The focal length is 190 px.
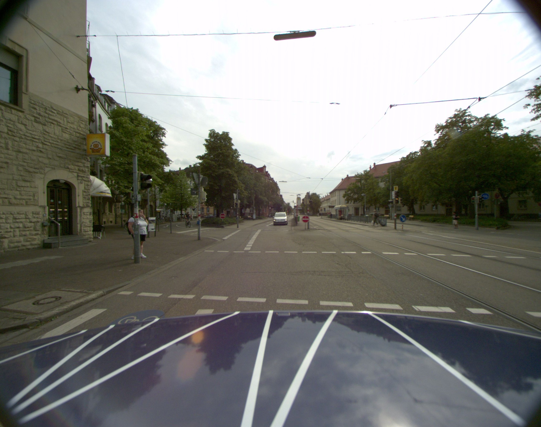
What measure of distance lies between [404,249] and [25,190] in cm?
1480

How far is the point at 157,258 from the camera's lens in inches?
278

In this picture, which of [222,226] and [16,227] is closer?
[16,227]

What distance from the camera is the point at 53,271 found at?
5216 mm

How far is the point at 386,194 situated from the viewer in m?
41.9

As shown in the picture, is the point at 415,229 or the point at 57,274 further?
the point at 415,229

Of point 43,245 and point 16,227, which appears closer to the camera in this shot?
point 16,227

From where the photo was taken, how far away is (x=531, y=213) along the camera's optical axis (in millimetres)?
33109

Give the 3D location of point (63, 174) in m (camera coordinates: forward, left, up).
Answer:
(8.09, 8.85, 1.75)

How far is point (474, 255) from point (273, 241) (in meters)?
8.15

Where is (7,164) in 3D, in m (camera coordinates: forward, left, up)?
(6.49, 9.04, 1.75)

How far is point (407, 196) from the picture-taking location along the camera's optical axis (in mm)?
38256

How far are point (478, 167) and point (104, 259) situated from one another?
30.2 meters

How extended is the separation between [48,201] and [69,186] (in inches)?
35.4

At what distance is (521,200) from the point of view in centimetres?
3456

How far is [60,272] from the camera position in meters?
5.14

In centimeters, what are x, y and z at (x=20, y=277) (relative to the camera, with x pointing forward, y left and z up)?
(473, 625, -155)

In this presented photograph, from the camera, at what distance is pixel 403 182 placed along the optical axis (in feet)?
108

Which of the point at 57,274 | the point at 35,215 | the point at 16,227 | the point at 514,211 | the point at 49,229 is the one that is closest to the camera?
the point at 57,274

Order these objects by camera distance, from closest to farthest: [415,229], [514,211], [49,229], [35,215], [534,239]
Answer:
[35,215] → [49,229] → [534,239] → [415,229] → [514,211]

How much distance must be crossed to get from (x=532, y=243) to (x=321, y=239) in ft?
35.5

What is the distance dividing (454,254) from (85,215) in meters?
15.9

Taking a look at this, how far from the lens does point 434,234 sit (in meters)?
14.0
